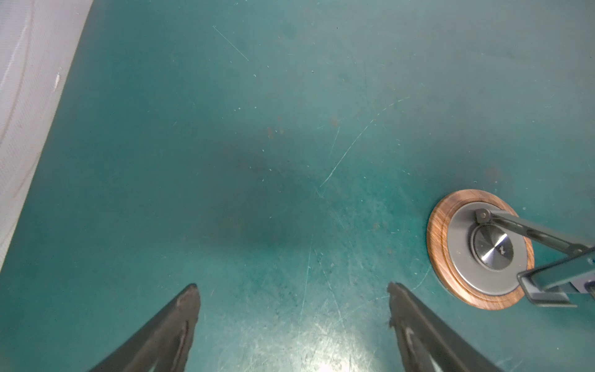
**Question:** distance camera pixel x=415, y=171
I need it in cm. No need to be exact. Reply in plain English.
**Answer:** Along the camera's viewing axis, pixel x=415, y=171 is 19 cm out.

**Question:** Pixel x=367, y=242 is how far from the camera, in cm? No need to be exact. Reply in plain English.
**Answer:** The range from the camera to pixel x=367, y=242 is 18 cm.

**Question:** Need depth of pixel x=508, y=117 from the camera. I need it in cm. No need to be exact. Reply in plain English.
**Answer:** The camera is separated from pixel x=508, y=117 by 22 cm.

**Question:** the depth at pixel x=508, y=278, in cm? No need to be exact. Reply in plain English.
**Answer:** Relative to the camera, pixel x=508, y=278 sits at a depth of 17 cm.

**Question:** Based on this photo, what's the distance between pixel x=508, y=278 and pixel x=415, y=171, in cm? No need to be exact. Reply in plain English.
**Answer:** distance from pixel x=508, y=278 to pixel x=415, y=171 is roughly 11 cm

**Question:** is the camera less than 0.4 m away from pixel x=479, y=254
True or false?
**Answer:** true

